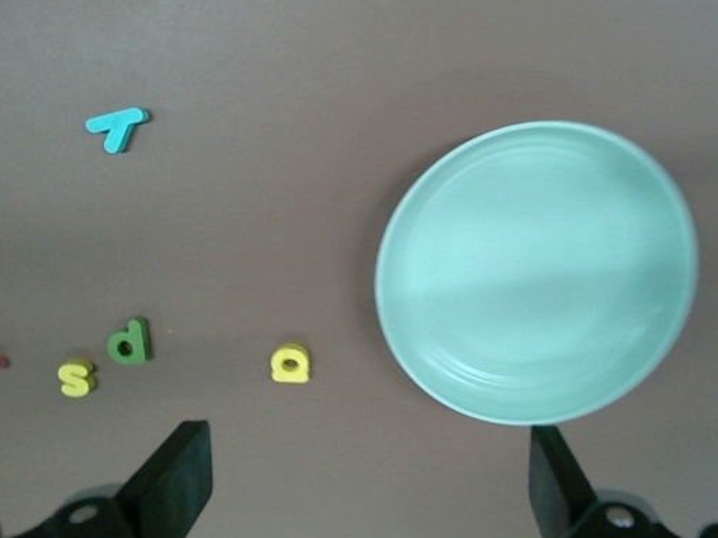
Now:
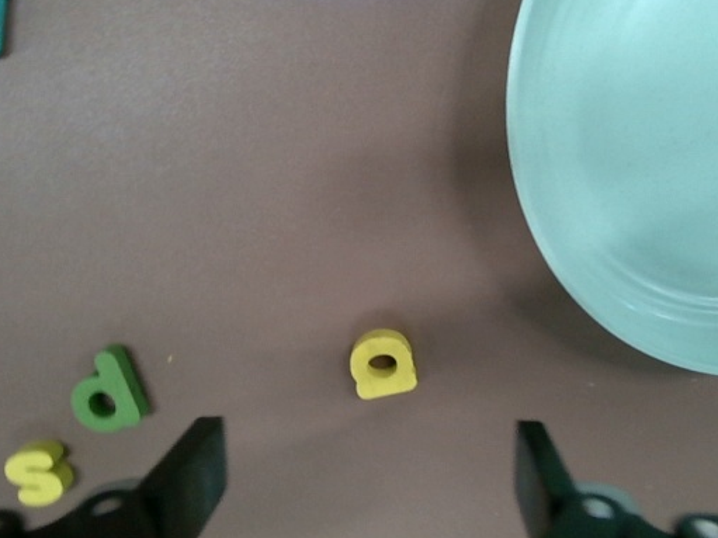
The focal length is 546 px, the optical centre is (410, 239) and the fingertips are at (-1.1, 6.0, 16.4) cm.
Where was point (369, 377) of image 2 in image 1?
[281, 369]
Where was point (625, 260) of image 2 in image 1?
[436, 338]
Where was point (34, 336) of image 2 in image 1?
[95, 300]
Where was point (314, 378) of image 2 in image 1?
[249, 361]
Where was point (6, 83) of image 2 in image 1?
[121, 165]
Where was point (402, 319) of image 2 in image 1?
[308, 341]
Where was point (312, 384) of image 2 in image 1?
[247, 365]
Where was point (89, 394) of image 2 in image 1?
[119, 340]
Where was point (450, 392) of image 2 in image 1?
[326, 389]
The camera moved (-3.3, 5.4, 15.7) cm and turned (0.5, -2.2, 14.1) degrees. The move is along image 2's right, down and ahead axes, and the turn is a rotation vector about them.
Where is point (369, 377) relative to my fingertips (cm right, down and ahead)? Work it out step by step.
Match in image 1: (281, 369)
Lens distortion: small
Corrected for the turn = (281, 369) rotated by (-0.5, 2.2, -14.1) degrees = (338, 398)
Parallax in x = 338 - 369 = -31 px
Pixels from centre = 338 - 410 = -72 px
Depth = (focal length × move right - pixels from centre × move ahead) / parallax = (546 × (-3.3) - (-72) × 15.7) / (-31) = (-1801.8 - (-1130.4)) / (-31) = -671.4 / (-31) = 21.7 cm
Right of the camera = (x - centre x) × depth / focal length = (369 - 410) × 21.7 / 546 = -1.6 cm
Down from the camera = (y - centre y) × depth / focal length = (377 - 239) × 21.7 / 546 = 5.5 cm
Offset = (right, down, depth) - fingertips = (-1.6, 5.5, 21.7) - (-1.1, 6.0, 16.4) = (-0.5, -0.5, 5.3) cm
Between the fingers? no
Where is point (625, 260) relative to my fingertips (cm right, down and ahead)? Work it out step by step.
Match in image 1: (436, 338)
Lens distortion: small
Corrected for the turn = (436, 338) rotated by (-0.5, 2.2, -14.1) degrees = (481, 331)
Parallax in x = 481 - 625 = -144 px
Pixels from centre = 481 - 410 = 71 px
Depth = (focal length × move right - pixels from centre × move ahead) / parallax = (546 × (-3.3) - 71 × 15.7) / (-144) = (-1801.8 - 1114.7) / (-144) = -2916.5 / (-144) = 20.3 cm
Right of the camera = (x - centre x) × depth / focal length = (625 - 410) × 20.3 / 546 = 8.0 cm
Down from the camera = (y - centre y) × depth / focal length = (260 - 239) × 20.3 / 546 = 0.8 cm
Offset = (right, down, depth) - fingertips = (8.0, 0.8, 20.3) - (-1.1, 6.0, 16.4) = (9.1, -5.2, 3.9) cm
Between the fingers? no
